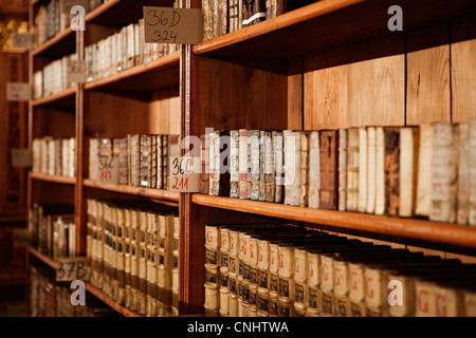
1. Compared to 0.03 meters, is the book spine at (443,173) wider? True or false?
true
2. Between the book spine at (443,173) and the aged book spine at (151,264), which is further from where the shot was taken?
the aged book spine
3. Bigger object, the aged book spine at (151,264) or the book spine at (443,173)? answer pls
the aged book spine
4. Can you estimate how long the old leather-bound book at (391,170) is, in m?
0.19 meters
